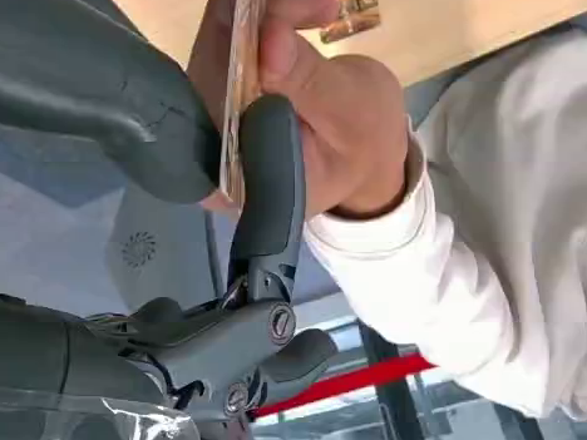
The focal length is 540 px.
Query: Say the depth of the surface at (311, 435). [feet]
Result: 9.9 ft
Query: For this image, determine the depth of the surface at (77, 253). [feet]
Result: 7.8 ft
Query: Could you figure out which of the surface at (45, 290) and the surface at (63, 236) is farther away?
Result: the surface at (45, 290)
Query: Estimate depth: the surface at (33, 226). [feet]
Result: 6.8 ft
